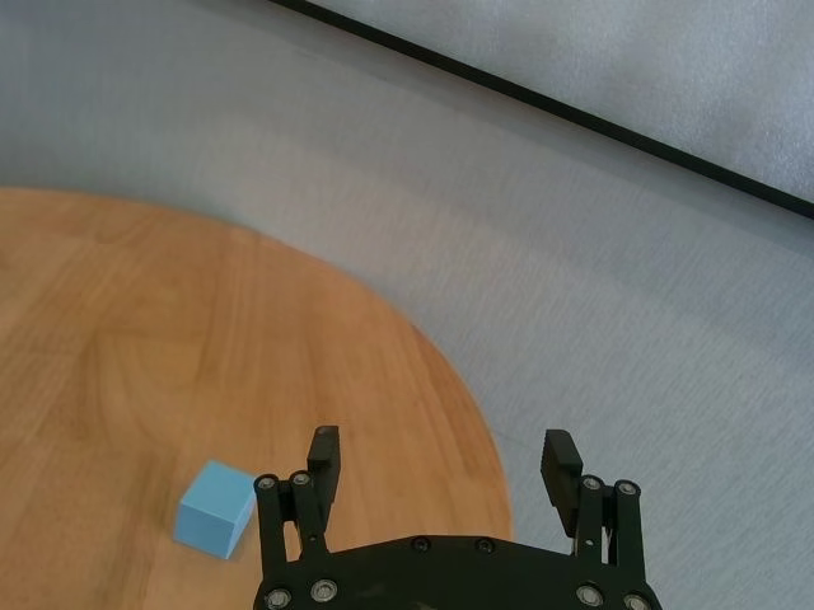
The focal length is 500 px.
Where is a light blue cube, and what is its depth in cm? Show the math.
Location: (216, 507)
Edges: (183, 496), (247, 521)
Size in pixels = √((247 - 183)² + (521 - 496)²) = 69 px
Actual size ≈ 3.4 cm
Distance from the camera = focal length × actual size / size in pixels = 500 × 3.4 / 69 = 24.6 cm
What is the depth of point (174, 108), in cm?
56.4
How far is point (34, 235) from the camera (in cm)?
43.6
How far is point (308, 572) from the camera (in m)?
0.102
